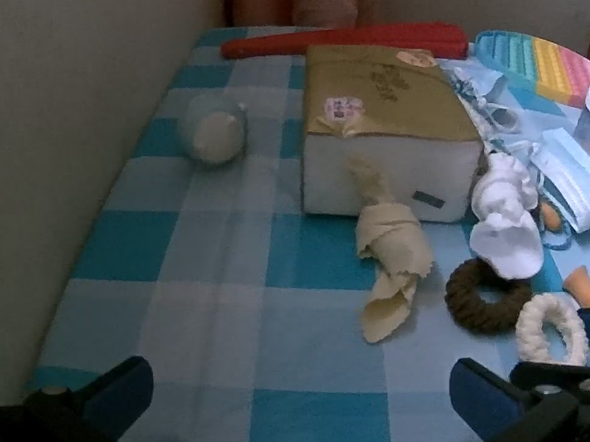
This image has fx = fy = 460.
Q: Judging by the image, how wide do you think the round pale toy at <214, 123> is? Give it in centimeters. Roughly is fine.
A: 4 cm
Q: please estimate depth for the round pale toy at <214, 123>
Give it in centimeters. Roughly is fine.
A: About 27 cm from the camera.
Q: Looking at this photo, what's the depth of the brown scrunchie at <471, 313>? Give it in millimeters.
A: Roughly 199 mm from the viewpoint.
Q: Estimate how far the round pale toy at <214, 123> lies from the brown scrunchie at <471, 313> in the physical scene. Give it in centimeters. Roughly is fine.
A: It's about 18 cm.
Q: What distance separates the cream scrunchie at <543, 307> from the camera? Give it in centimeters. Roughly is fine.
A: Roughly 19 cm.
